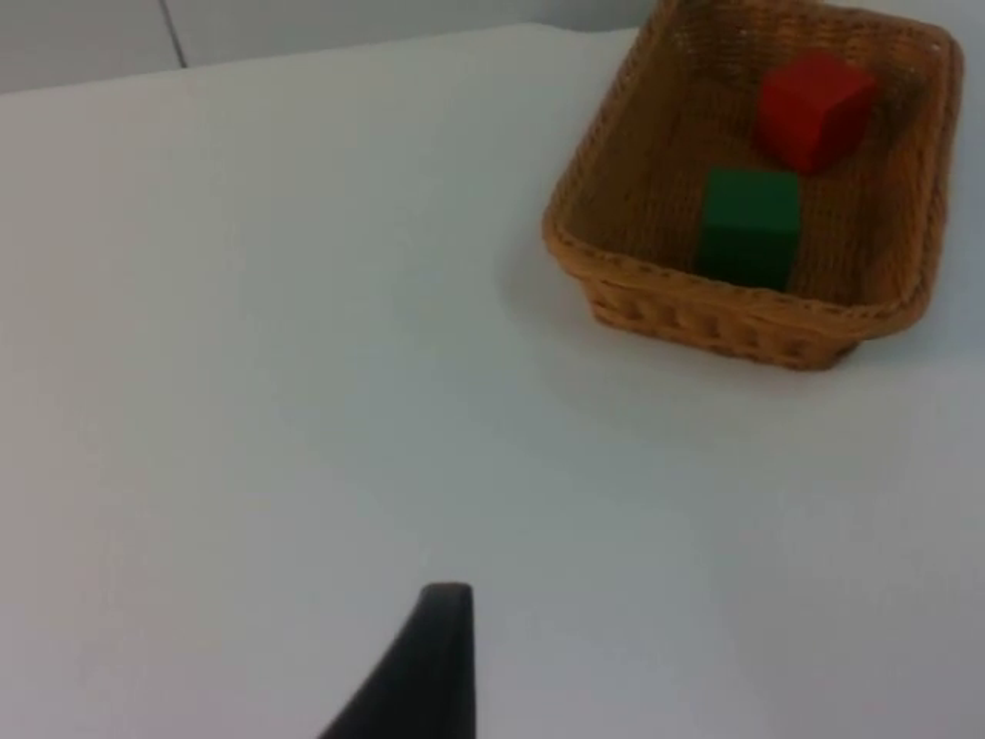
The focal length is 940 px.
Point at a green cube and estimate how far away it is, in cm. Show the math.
Position in the image: (750, 227)
Opposite edges: (702, 221), (798, 233)
Span in the image = √((798 - 702)² + (233 - 221)²) = 97 px
Real span ≈ 4.9 cm
Depth = focal length · real span / span in the image = 940 · 4.9 / 97 = 47.5 cm
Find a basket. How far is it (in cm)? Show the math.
Position in the image: (724, 316)
Opposite edges: (584, 137), (947, 215)
Span in the image = √((947 - 584)² + (215 - 137)²) = 371 px
Real span ≈ 19.6 cm
Depth = focal length · real span / span in the image = 940 · 19.6 / 371 = 49.7 cm
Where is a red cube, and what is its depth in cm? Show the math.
Position in the image: (814, 108)
Opposite edges: (761, 86), (862, 136)
Span in the image = √((862 - 761)² + (136 - 86)²) = 113 px
Real span ≈ 7.3 cm
Depth = focal length · real span / span in the image = 940 · 7.3 / 113 = 60.7 cm
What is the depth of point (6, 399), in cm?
51.0
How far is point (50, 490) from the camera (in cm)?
47.2
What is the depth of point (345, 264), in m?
0.572
